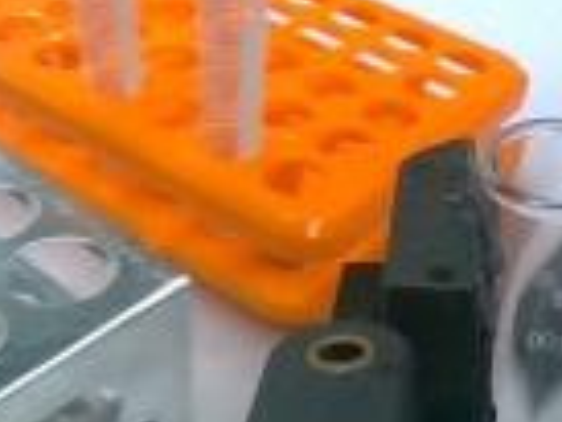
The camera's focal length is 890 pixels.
What's the depth to point x=551, y=112 (m)?
Answer: ~0.369 meters
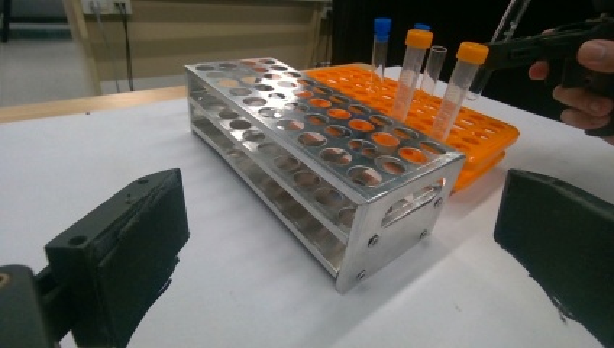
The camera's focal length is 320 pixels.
What's the depth to the metal rack @ x=319, y=145 (m)?
Answer: ~0.196 meters
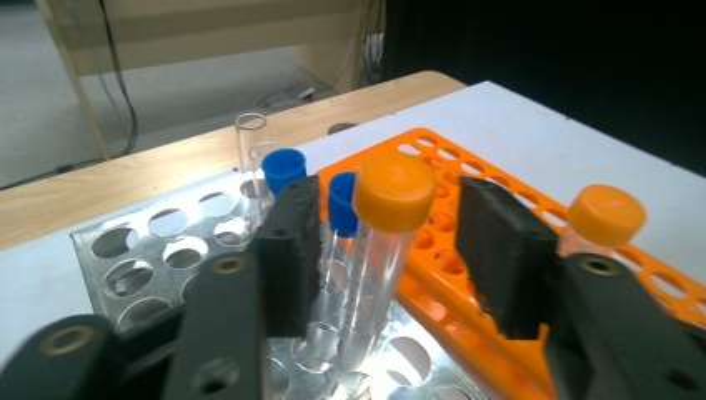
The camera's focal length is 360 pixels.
What's the depth to point x=613, y=35 (m)?
Answer: ~0.882 meters
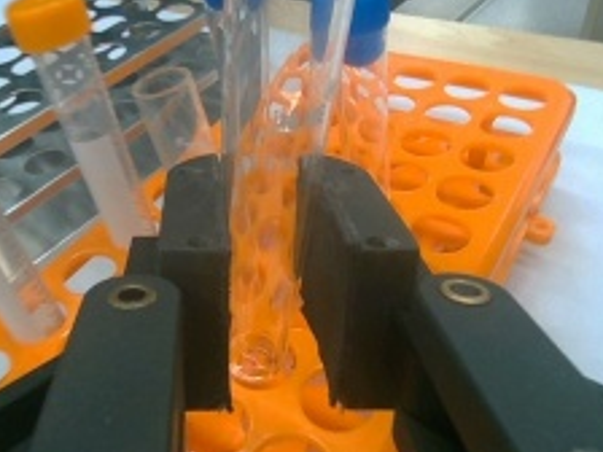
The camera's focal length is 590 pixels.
What's the depth to the orange rack @ x=472, y=143 (m)?
Answer: ~0.225 meters
